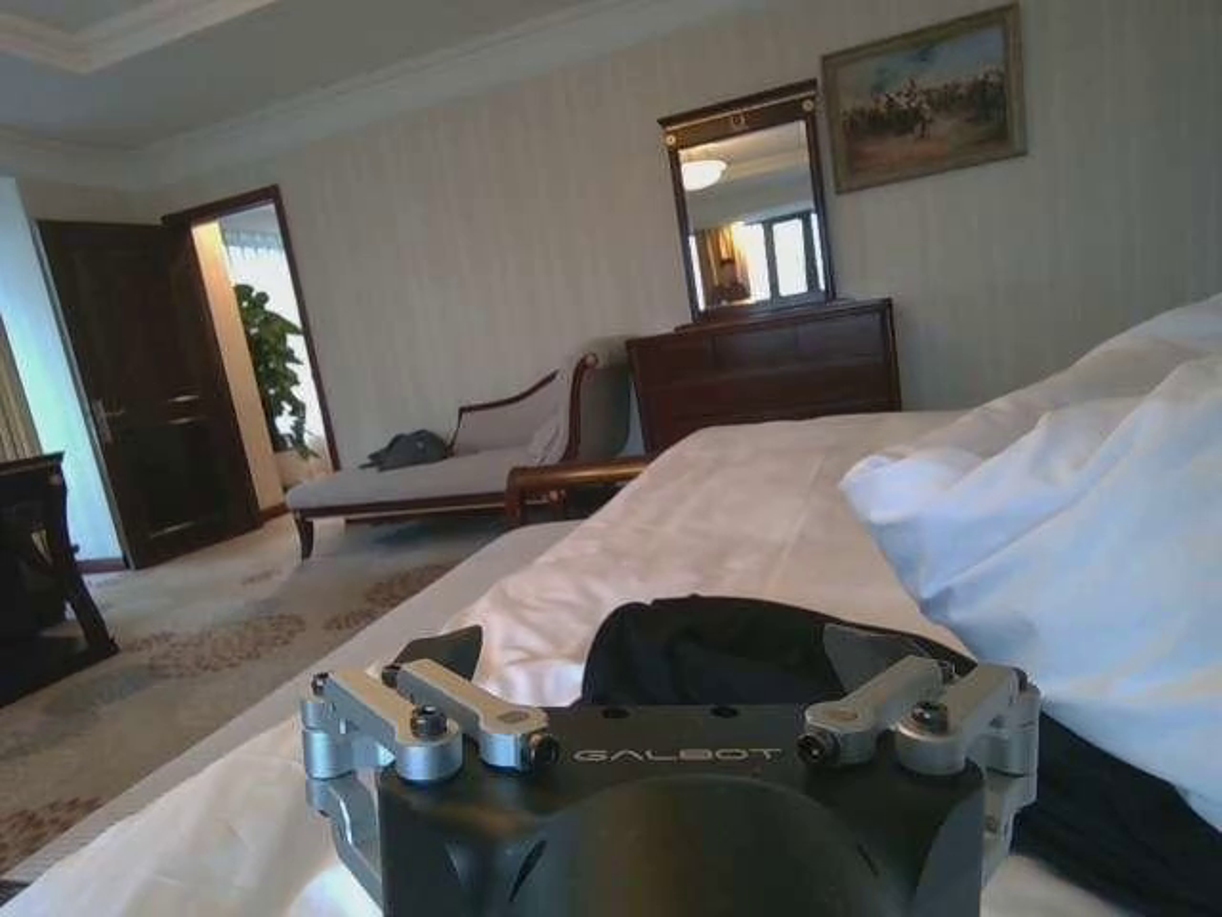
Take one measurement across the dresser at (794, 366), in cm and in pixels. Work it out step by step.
Physical size ≈ 107.1 cm
Endpoints: (639, 393), (893, 350)
Apparent size = √((893 − 639)² + (393 − 350)²) = 258 px
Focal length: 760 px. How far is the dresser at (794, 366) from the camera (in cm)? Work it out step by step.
Distance from the camera = focal length × physical size / apparent size = 760 × 107.1 / 258 = 315.5 cm
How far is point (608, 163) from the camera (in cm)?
359.2
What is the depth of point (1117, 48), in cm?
289.9
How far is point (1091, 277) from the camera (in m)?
3.078
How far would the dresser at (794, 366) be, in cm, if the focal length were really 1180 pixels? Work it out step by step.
Distance from the camera = focal length × physical size / apparent size = 1180 × 107.1 / 258 = 489.8 cm
